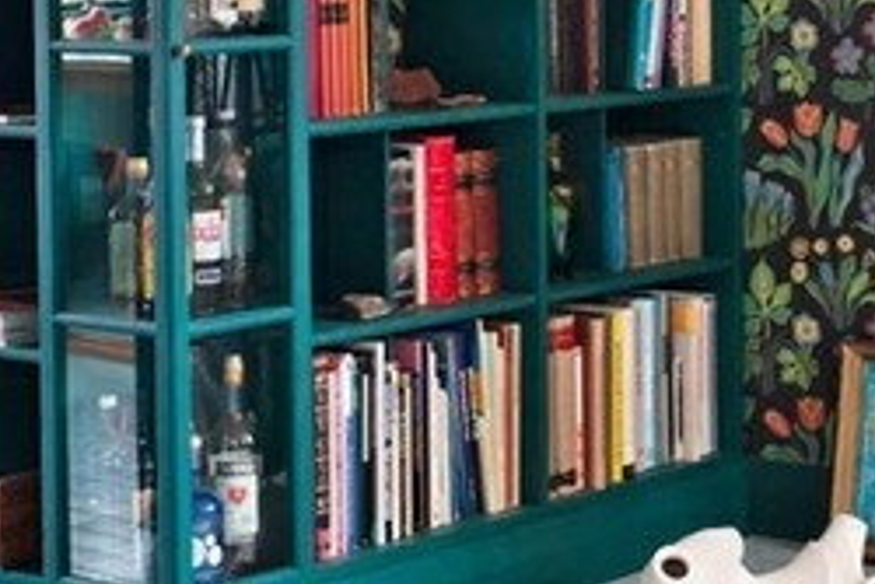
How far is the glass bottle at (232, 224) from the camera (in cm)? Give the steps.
Edge pixels: (231, 120), (236, 303)
Real size ≈ 31.6 cm
Apparent size = sqrt((236 - 231)^2 + (303 - 120)^2) = 183 px
Focal length ≈ 2670 px
Distance from the camera = focal length * real size / apparent size = 2670 * 31.6 / 183 = 461.0 cm
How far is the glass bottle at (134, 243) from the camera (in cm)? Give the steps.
Edge pixels: (131, 154), (133, 312)
Real size ≈ 27.0 cm
Apparent size = sqrt((133 - 131)^2 + (312 - 154)^2) = 158 px
Distance from the camera = focal length * real size / apparent size = 2670 * 27.0 / 158 = 456.3 cm
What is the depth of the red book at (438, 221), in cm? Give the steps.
Edge pixels: (435, 136), (438, 305)
Real size ≈ 31.8 cm
Apparent size = sqrt((438 - 435)^2 + (305 - 136)^2) = 169 px
Distance from the camera = focal length * real size / apparent size = 2670 * 31.8 / 169 = 502.4 cm
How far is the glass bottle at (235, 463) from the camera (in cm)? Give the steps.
Edge pixels: (237, 350), (235, 575)
Real size ≈ 38.7 cm
Apparent size = sqrt((237 - 235)^2 + (575 - 350)^2) = 225 px
Distance from the camera = focal length * real size / apparent size = 2670 * 38.7 / 225 = 459.2 cm
